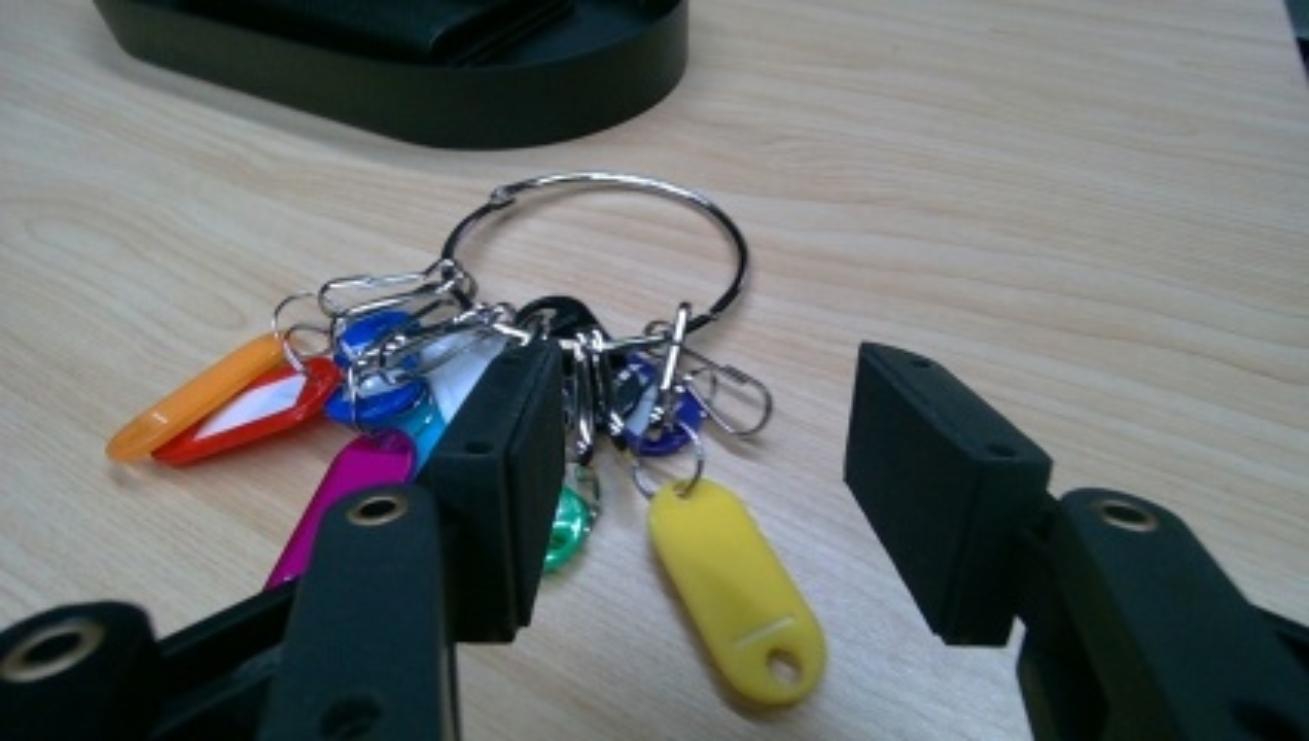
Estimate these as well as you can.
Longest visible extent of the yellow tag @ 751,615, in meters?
It measures roughly 0.047 meters.
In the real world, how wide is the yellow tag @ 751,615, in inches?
Around 0.8 inches across.
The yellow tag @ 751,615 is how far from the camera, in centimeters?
Close to 12.4 centimeters.
